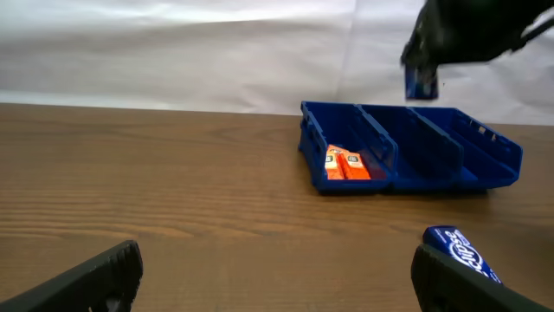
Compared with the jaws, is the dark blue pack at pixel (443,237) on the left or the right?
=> Right
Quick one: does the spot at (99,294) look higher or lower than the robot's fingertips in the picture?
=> Lower
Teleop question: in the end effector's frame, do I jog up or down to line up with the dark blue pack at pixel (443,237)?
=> Down
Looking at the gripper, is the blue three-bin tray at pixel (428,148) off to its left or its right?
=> Right
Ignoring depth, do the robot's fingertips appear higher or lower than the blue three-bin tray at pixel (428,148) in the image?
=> Lower
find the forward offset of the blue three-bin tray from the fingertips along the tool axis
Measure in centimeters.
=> 33.9 centimetres
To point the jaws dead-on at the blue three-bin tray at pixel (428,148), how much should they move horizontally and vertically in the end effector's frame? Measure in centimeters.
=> Right 22.3 centimetres, down 10.9 centimetres
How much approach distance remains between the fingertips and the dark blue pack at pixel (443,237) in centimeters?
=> 17.7 centimetres
